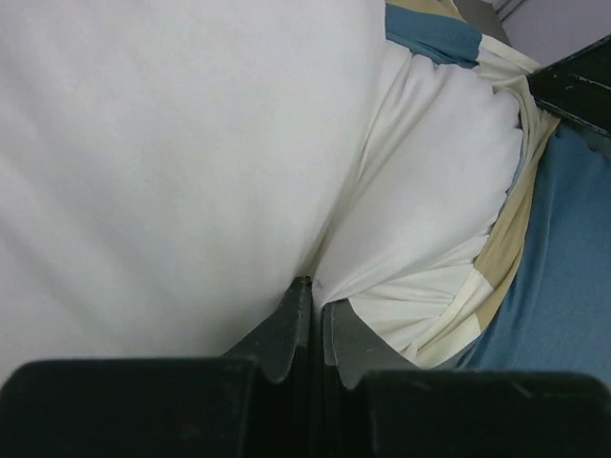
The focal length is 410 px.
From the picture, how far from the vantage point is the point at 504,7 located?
2.768ft

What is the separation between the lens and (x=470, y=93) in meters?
0.215

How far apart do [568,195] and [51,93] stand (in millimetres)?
250

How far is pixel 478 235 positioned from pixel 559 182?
0.257ft

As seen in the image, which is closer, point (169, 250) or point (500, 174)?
point (169, 250)

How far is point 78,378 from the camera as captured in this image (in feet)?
0.110

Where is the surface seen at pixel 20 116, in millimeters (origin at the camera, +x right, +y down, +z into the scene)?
(-102, -40, 148)

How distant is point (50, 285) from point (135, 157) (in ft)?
0.177

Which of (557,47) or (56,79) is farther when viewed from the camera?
(557,47)

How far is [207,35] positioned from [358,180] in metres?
0.079

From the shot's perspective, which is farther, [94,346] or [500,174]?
[500,174]

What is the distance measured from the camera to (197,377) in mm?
33

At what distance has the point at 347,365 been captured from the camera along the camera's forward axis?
7.4 centimetres

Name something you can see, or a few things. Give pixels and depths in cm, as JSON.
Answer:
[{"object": "pillowcase", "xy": [576, 266], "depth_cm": 20.7}]

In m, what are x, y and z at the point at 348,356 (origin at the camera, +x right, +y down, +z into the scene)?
(0.008, 0.025, 0.080)

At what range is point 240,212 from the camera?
0.480 ft

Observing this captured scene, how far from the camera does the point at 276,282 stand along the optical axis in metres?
0.145

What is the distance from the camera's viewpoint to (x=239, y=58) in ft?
0.503
